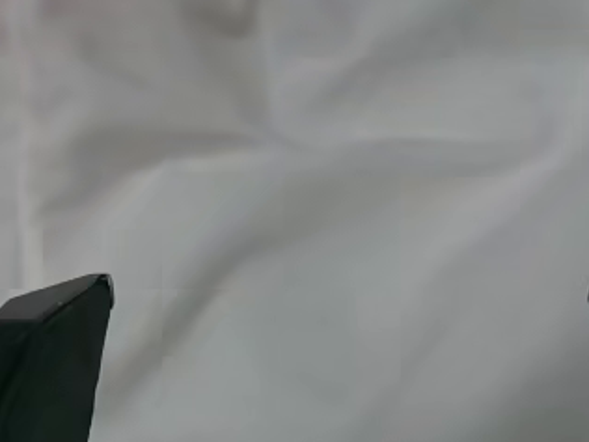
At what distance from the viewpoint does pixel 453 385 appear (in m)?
0.17

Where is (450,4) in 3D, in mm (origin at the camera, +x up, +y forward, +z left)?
(72, 248, -51)

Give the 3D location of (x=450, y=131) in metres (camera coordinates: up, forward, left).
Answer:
(0.026, 0.216, -0.045)

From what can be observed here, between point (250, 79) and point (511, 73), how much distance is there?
0.08m

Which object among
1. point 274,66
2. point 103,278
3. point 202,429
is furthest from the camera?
point 274,66

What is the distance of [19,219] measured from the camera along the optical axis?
204 mm

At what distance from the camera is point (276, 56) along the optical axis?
0.24 meters

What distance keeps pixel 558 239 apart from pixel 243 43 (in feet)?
0.39

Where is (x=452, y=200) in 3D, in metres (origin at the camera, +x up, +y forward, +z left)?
(0.005, 0.200, -0.042)

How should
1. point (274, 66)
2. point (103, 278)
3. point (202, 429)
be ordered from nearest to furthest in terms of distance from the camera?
point (103, 278) < point (202, 429) < point (274, 66)

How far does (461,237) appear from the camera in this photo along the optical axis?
19.2 cm

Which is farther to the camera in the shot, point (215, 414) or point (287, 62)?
point (287, 62)

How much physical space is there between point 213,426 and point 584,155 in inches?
5.02

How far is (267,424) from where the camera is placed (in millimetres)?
164

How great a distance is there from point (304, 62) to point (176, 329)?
0.336 ft

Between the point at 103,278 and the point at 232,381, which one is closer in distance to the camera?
the point at 103,278

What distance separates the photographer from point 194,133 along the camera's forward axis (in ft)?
0.72

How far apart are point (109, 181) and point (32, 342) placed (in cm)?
13.9

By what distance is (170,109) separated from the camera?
224 millimetres

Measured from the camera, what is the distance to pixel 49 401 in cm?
7.6

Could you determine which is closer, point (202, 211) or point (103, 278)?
point (103, 278)

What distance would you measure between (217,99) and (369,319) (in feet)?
0.30

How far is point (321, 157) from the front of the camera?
0.21 meters
